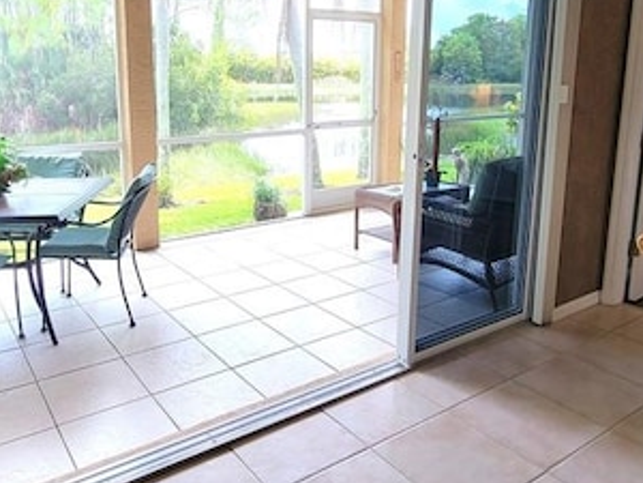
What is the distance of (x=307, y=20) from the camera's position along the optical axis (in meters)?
4.62

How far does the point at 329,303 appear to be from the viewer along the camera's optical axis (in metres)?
3.26

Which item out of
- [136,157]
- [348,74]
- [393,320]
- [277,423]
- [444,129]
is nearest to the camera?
[277,423]

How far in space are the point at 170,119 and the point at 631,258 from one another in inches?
129

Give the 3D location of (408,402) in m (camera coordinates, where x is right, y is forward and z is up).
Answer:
(0.33, 2.36, -0.63)

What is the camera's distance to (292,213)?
5.16m

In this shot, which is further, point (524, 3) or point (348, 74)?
point (348, 74)

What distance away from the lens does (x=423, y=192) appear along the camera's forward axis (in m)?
2.49

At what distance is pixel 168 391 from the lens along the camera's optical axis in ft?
7.73

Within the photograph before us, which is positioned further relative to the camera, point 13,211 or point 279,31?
point 279,31

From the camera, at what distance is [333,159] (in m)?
5.29

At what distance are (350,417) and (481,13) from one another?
1878mm

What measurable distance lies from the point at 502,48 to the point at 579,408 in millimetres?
1624

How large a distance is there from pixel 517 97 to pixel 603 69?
508mm

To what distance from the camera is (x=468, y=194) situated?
9.46ft

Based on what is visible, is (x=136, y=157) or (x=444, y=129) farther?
(x=136, y=157)

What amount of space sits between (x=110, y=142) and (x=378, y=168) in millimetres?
2808

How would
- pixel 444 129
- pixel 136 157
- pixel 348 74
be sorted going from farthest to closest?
1. pixel 348 74
2. pixel 136 157
3. pixel 444 129

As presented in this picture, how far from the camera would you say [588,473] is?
2.05m

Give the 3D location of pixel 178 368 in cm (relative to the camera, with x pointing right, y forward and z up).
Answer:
(-67, 253, -56)

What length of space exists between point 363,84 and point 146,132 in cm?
237

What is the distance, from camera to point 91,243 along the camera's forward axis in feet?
9.11

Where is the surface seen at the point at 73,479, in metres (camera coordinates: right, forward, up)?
(-0.83, 1.84, -0.77)
